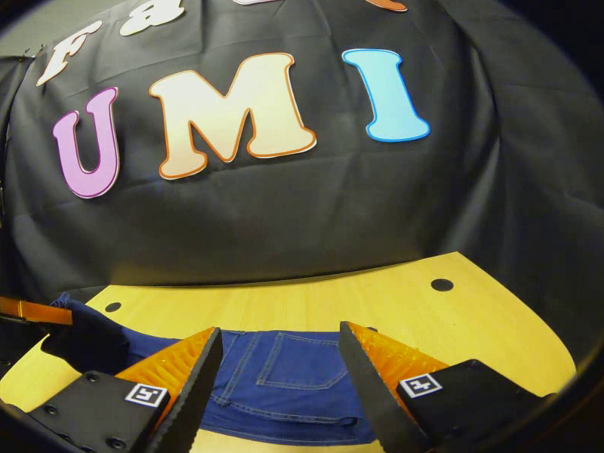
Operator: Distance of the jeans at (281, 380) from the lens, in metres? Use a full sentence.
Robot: The range from the camera to the jeans at (281, 380) is 0.272 m.
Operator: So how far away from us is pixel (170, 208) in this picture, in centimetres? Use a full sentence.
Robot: The camera is separated from pixel (170, 208) by 51.1 cm.
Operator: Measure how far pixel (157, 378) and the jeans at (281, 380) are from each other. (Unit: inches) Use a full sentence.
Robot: The direct distance between pixel (157, 378) and the jeans at (281, 380) works out to 10.4 in.
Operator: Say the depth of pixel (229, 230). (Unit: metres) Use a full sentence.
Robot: Along the camera's viewing axis, pixel (229, 230) is 0.544 m out.
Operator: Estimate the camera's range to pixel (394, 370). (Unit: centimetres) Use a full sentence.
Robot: The distance from the camera to pixel (394, 370) is 8.7 cm.
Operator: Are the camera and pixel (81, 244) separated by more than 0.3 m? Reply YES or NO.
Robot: YES
